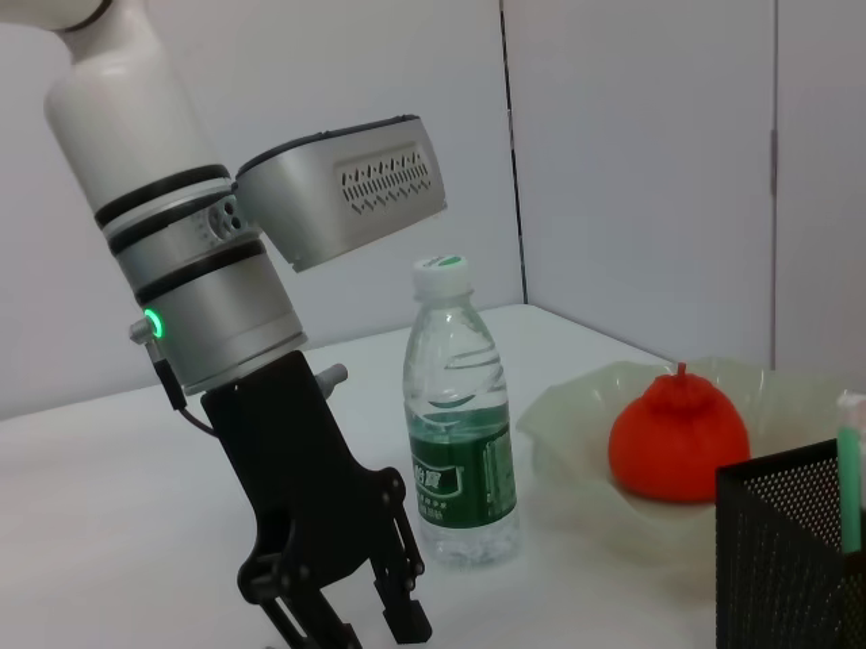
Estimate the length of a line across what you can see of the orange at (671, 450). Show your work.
Real span ≈ 8.6 cm
Endpoints: (634, 495), (722, 391)
Span in the image = √((722 − 634)² + (495 − 391)²) = 136 px
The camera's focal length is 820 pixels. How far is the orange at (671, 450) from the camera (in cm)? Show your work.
Distance = focal length × real span ÷ span in the image = 820 × 8.6 ÷ 136 = 51.9 cm
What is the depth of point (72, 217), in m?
0.800
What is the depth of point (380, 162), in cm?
33.3
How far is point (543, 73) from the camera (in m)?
0.855
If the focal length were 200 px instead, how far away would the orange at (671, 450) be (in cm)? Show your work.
Distance = focal length × real span ÷ span in the image = 200 × 8.6 ÷ 136 = 12.6 cm
